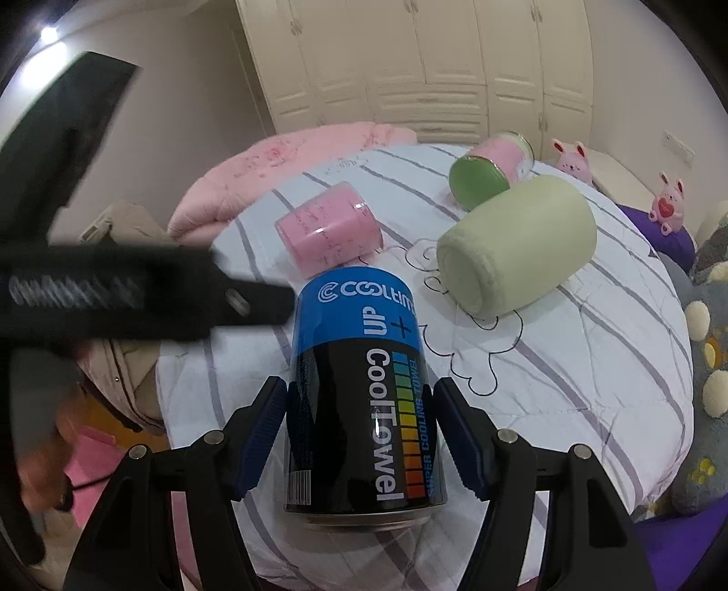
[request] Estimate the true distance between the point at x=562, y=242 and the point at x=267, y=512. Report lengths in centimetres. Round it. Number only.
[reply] 22
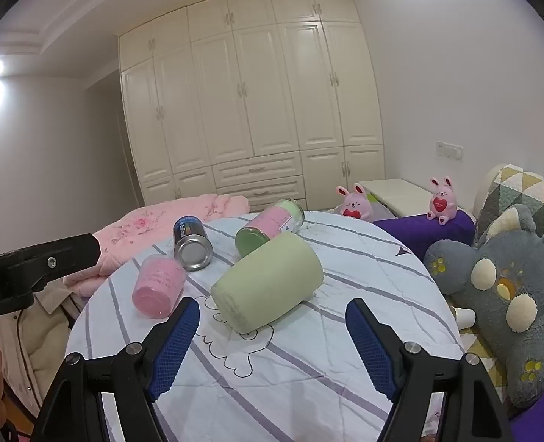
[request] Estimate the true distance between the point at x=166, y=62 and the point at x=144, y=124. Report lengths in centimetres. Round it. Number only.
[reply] 64
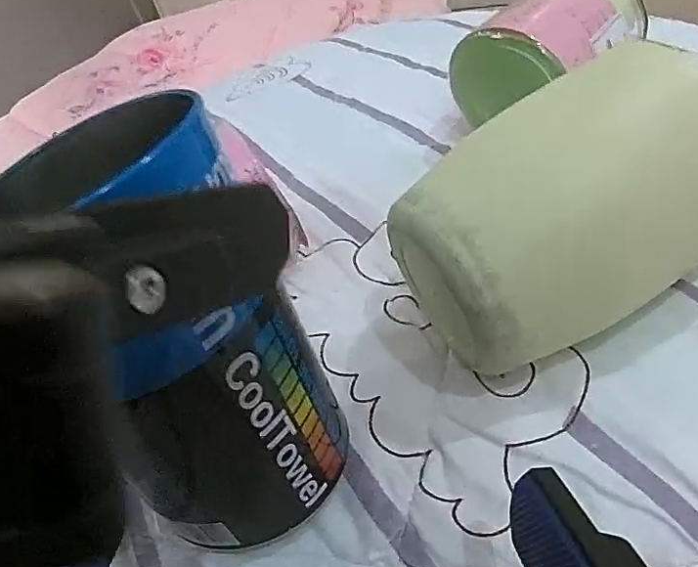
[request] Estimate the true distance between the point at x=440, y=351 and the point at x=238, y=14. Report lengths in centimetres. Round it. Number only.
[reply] 136
